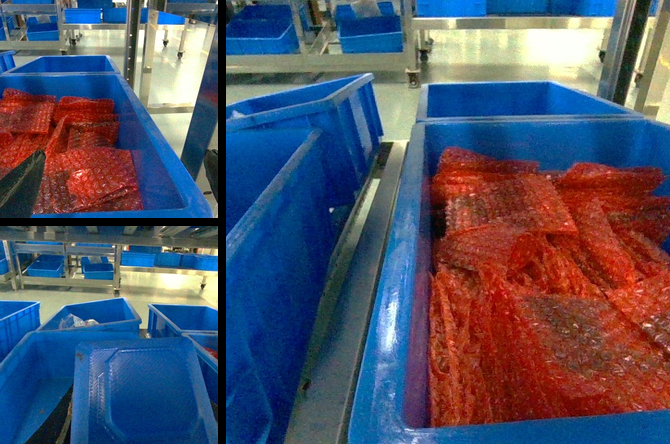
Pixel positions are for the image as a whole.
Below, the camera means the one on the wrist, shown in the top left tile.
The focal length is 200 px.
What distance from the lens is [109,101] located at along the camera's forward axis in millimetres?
478

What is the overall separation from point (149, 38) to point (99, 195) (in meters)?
0.700

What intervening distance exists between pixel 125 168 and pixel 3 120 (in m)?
0.302

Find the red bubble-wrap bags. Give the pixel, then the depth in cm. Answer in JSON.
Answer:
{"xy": [57, 139], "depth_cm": 35.2}

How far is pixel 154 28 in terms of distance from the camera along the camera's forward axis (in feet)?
2.553

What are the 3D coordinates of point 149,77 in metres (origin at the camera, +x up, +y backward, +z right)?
(0.140, -0.864, 0.175)

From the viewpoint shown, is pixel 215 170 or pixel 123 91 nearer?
pixel 215 170

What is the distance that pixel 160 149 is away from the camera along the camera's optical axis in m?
0.190

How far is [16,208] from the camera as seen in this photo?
0.072 metres

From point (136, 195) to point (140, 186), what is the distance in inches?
0.56

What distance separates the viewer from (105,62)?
3.268ft

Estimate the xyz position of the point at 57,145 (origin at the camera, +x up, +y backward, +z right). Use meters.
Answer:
(-0.064, -0.340, -0.090)

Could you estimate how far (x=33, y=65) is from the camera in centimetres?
82.0

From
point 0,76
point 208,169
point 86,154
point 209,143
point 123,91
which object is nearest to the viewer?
point 208,169

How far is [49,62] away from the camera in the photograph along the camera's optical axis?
3.227 ft

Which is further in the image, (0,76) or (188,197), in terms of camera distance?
(0,76)

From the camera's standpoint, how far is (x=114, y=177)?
25.2 centimetres

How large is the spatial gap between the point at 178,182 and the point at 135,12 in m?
0.751
